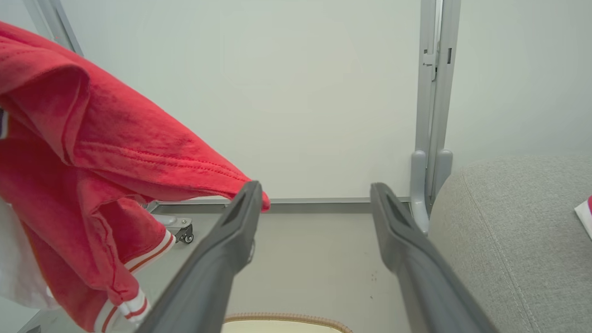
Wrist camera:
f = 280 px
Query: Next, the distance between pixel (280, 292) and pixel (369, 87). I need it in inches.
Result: roughly 22.9 inches
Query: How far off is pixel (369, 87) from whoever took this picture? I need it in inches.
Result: About 27.9 inches from the camera.
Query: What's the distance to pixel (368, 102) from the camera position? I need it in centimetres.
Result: 72.8 centimetres or so.
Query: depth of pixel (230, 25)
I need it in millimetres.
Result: It's roughly 709 millimetres from the lens.
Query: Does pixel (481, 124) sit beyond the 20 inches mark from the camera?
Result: Yep.
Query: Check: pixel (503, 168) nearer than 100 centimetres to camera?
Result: Yep.
